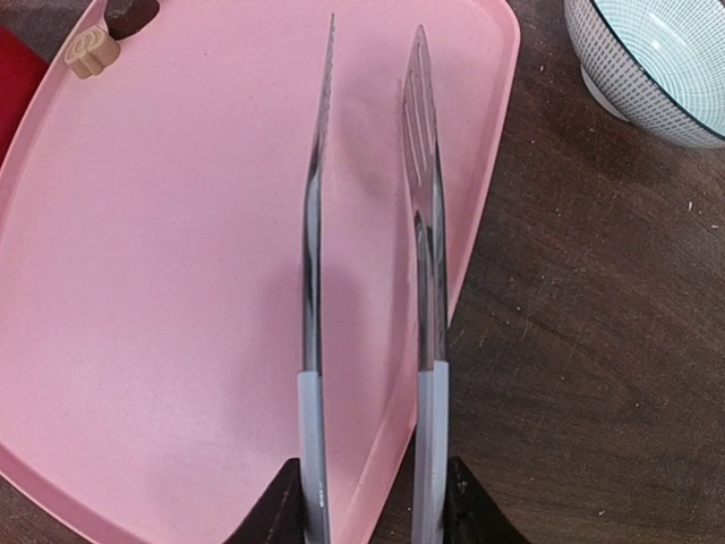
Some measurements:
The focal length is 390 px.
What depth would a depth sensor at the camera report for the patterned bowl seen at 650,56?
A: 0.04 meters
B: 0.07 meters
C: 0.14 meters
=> C
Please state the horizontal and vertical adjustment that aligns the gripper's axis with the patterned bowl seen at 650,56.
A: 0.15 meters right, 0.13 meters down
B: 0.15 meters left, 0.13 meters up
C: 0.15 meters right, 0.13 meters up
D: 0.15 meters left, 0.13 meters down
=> C
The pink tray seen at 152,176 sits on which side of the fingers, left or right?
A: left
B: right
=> A
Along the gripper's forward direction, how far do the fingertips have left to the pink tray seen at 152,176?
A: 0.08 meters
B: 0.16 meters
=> A
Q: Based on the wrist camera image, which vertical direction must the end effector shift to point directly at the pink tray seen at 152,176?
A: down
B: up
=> B
